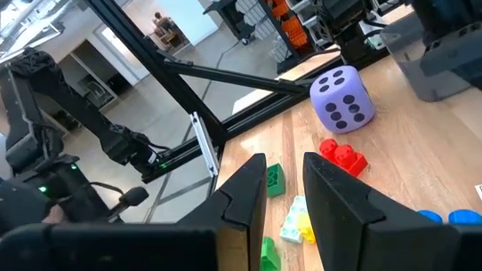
Which has less clearance from the photo's bottom edge, the green brick at [275, 179] or the purple die at [343, 99]? the green brick
Want the purple die at [343, 99] farther from the image centre? Push it from which side, left or right? left
If this photo were flipped upside down, would the green brick at [275, 179] appear above the purple die at [343, 99]? yes
